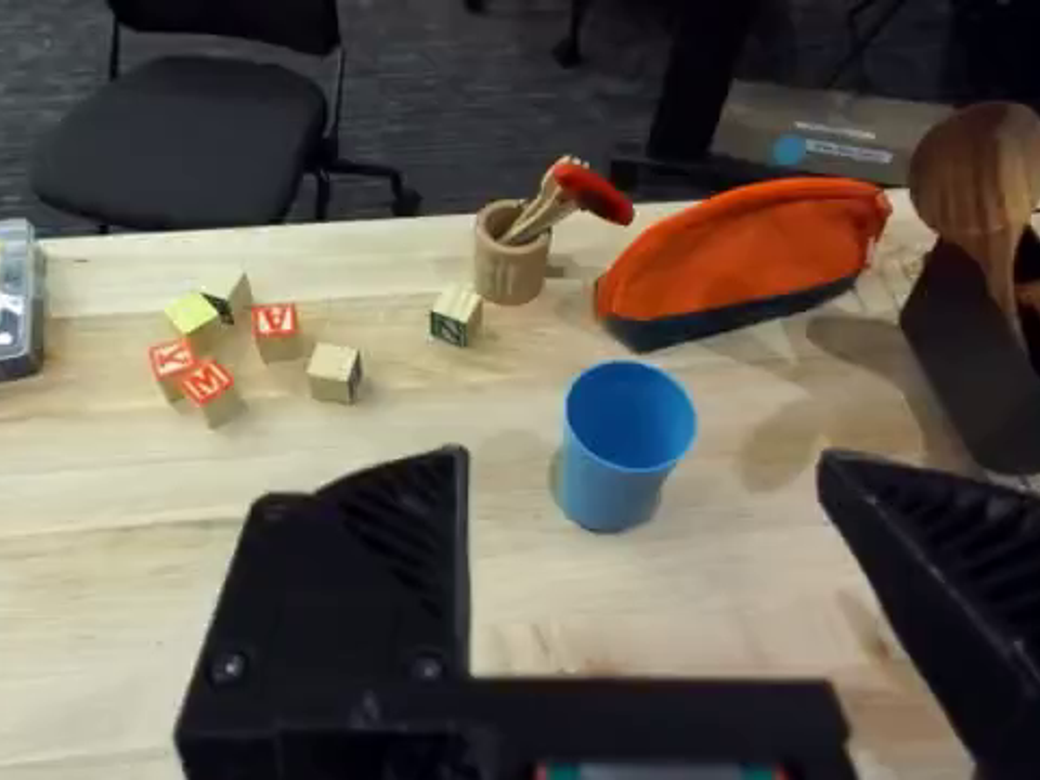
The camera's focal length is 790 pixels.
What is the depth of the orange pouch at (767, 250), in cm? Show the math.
Actual size ≈ 23.2 cm
Opposite edges: (594, 295), (885, 220)
Size in pixels = sqrt((885 - 594)^2 + (295 - 220)^2) = 301 px
Depth = focal length * actual size / size in pixels = 790 * 23.2 / 301 = 60.9 cm
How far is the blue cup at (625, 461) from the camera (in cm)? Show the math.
Actual size ≈ 10.8 cm
Opposite edges: (619, 529), (635, 363)
Size in pixels = sqrt((635 - 619)^2 + (529 - 363)^2) = 167 px
Depth = focal length * actual size / size in pixels = 790 * 10.8 / 167 = 51.1 cm
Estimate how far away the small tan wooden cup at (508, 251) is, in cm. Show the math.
Actual size ≈ 5.6 cm
Opposite edges: (474, 251), (548, 253)
Size in pixels = sqrt((548 - 474)^2 + (253 - 251)^2) = 74 px
Depth = focal length * actual size / size in pixels = 790 * 5.6 / 74 = 59.8 cm
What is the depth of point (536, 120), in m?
2.15
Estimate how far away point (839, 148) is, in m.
1.94
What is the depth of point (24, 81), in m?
2.19
